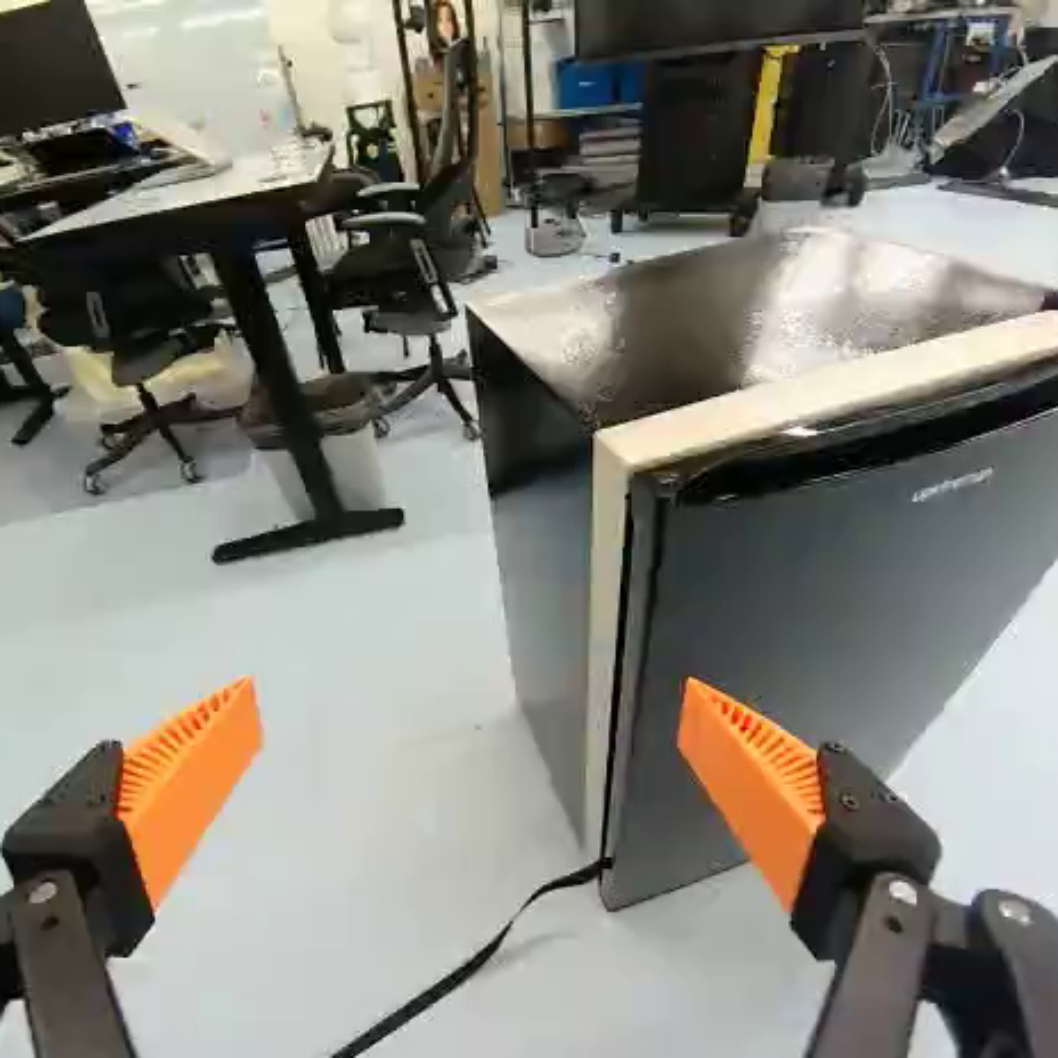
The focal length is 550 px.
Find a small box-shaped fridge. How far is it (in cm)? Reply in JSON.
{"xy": [794, 466], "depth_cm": 34.5}
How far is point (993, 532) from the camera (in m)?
0.448
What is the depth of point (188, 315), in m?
1.791
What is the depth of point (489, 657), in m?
1.222
